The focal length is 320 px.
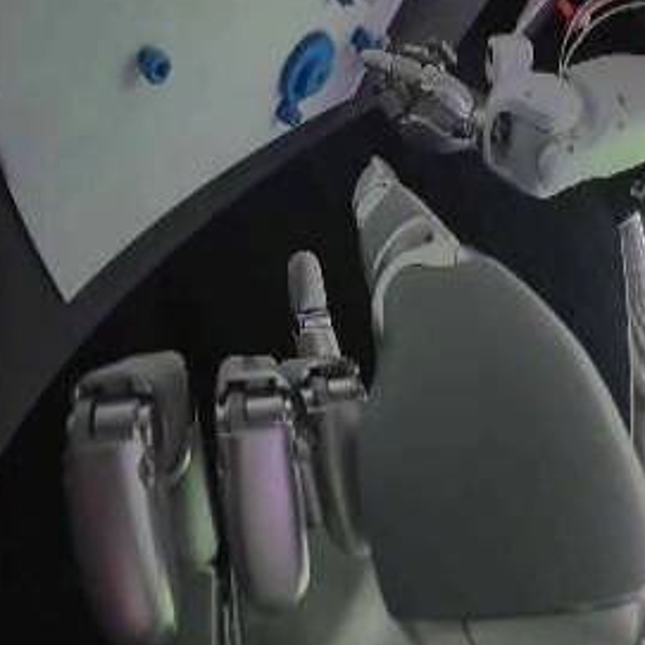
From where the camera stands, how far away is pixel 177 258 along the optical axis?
33.4 centimetres

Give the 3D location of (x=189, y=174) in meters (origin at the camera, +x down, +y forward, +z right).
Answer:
(-0.096, 0.249, -0.113)

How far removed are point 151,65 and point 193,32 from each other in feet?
0.13

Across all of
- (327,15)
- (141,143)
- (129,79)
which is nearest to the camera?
(129,79)

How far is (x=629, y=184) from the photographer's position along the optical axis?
5.501 feet

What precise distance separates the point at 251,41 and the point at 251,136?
9.7 cm

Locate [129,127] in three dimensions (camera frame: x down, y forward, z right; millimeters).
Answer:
(-88, 160, -115)

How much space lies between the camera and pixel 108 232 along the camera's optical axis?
20.5 cm

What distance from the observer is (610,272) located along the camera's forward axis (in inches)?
60.76

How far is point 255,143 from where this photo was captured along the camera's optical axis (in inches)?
11.92

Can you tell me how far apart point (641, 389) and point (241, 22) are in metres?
2.12

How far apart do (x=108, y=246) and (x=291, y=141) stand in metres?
0.26

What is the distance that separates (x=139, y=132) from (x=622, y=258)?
112.32 inches

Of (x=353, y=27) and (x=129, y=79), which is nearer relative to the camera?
(x=129, y=79)

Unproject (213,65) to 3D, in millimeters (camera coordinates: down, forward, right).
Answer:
(-131, 182, -77)

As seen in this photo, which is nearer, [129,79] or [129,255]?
[129,79]

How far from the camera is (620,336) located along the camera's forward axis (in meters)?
1.37

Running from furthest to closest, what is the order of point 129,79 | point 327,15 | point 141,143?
point 327,15, point 141,143, point 129,79

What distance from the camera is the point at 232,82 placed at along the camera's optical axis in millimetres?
211

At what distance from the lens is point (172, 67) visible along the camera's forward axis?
0.509ft

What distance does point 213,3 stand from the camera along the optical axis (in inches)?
5.57

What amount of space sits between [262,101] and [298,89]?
0.03 meters
